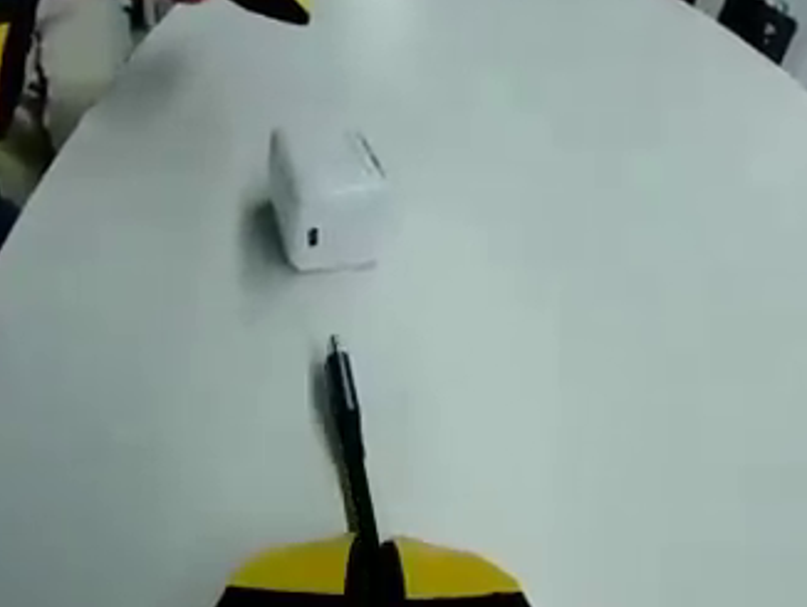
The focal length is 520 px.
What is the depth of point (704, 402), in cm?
17.1
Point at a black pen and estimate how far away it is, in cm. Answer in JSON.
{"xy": [345, 429], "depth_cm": 13.8}
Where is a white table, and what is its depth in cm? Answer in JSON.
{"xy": [667, 281], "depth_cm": 21.6}
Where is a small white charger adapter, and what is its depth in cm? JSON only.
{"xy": [330, 192], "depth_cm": 16.1}
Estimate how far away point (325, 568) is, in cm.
9.4
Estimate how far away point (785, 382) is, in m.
0.185
